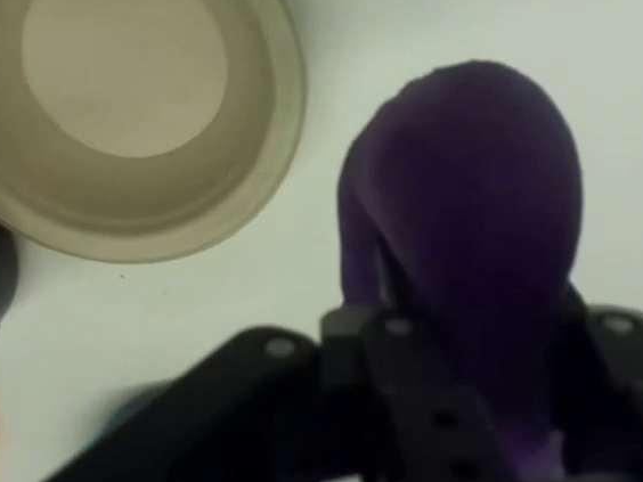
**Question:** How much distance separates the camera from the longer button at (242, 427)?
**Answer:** longer button not found

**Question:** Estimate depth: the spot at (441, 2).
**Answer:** 33.6 cm

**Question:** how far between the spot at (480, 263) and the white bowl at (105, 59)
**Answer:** 24.9 cm

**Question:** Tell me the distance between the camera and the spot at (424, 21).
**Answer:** 34.0 cm

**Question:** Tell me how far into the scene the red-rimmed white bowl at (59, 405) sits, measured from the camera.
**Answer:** no red-rimmed white bowl in view

